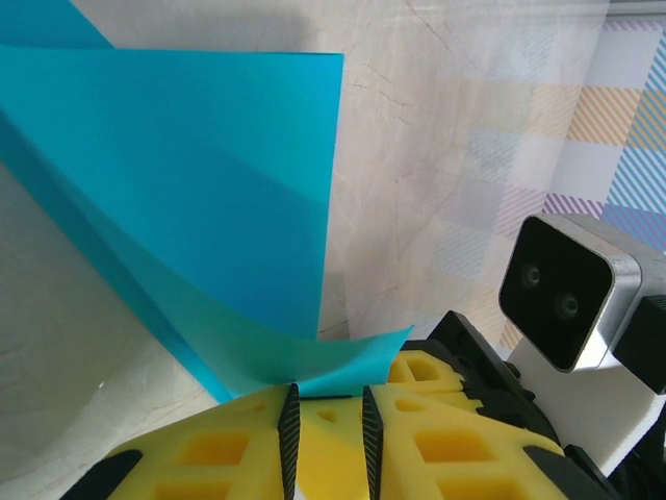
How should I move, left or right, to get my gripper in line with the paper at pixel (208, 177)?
Left.

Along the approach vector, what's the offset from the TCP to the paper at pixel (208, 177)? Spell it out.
Two centimetres.

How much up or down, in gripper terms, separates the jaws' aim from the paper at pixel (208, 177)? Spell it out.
Up: five centimetres.

